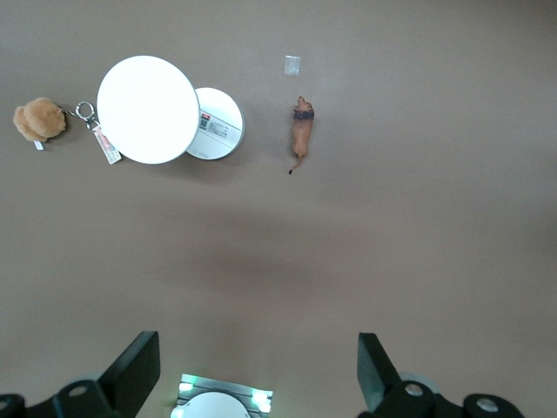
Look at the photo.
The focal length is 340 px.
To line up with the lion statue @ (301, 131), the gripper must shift right.
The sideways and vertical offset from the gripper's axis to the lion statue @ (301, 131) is 0.043 m right and 0.161 m up.
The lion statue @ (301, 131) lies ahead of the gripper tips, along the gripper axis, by 0.400 m.
